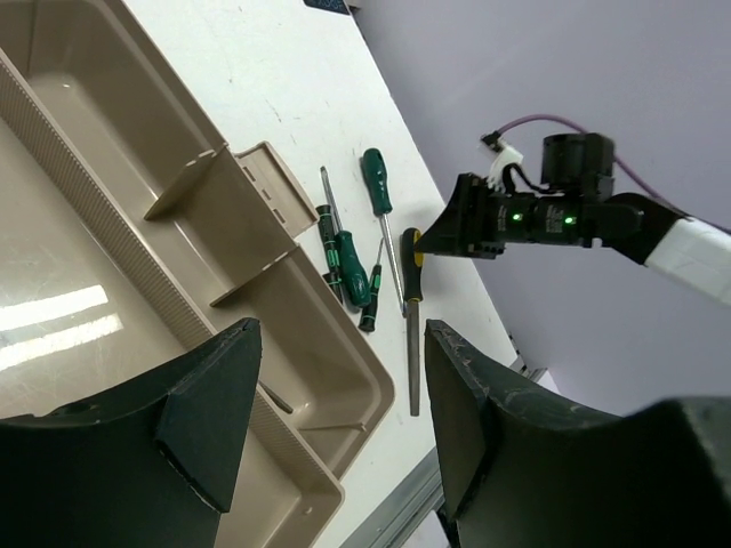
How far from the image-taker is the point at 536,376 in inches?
31.03

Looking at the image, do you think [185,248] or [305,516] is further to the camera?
[185,248]

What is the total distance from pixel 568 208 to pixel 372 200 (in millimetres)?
264

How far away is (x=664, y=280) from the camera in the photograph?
0.644 metres

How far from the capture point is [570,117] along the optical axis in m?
0.664

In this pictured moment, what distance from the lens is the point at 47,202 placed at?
24.9 centimetres

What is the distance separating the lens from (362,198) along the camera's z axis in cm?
63.3

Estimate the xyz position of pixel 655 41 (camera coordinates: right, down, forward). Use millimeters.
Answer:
(389, -309, 578)

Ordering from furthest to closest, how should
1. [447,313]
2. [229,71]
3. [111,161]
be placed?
[447,313] > [229,71] > [111,161]

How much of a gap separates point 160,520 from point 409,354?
52.7cm

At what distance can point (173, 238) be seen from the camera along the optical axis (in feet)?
1.406

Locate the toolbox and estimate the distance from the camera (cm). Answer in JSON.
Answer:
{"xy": [104, 150], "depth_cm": 41.1}

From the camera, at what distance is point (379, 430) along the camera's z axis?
1.702 feet

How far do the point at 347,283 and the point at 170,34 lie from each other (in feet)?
1.146

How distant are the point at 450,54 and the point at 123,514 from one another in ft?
2.696

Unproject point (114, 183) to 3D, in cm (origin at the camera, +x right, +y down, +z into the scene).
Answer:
(-22.2, -8.7, 40.7)

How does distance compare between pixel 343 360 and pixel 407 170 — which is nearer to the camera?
pixel 343 360

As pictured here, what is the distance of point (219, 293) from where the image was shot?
44.2cm
